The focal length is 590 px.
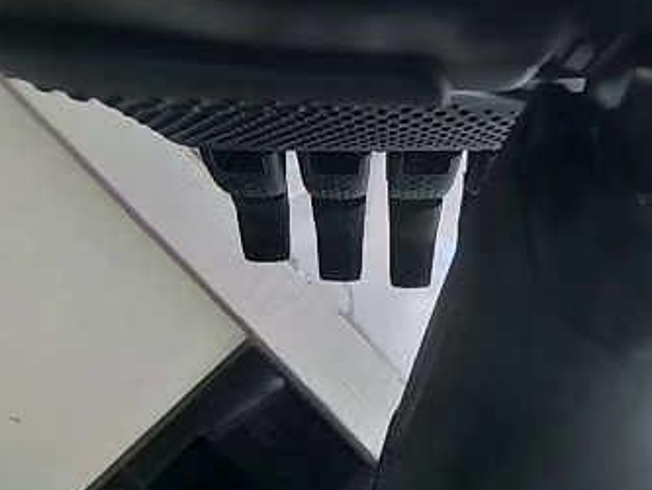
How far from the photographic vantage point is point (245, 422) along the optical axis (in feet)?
1.263

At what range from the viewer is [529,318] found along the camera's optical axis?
0.067m

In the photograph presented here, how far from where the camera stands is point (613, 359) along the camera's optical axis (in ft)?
0.202

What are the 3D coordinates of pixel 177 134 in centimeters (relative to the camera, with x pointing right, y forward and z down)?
(-2.1, 9.0, -1.6)

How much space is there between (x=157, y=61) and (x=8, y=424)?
0.394 metres

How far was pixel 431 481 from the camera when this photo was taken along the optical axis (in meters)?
0.082

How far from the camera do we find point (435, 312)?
81mm

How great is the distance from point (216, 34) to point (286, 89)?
0.010 m

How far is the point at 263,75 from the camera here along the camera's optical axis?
63 mm

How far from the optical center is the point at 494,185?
0.068m

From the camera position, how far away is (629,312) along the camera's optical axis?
0.194ft

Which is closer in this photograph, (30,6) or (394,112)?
(30,6)

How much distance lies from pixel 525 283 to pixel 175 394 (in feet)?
1.168

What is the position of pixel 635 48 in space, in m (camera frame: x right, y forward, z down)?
(0.030, 0.055, -0.019)

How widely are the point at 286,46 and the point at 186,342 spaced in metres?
0.350

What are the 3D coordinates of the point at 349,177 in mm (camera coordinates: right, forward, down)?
(5, 130, -15)

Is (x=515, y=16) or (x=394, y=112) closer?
(x=515, y=16)

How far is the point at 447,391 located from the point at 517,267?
0.072ft

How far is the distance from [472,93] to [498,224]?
1.7 cm

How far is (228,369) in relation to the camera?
0.384 metres
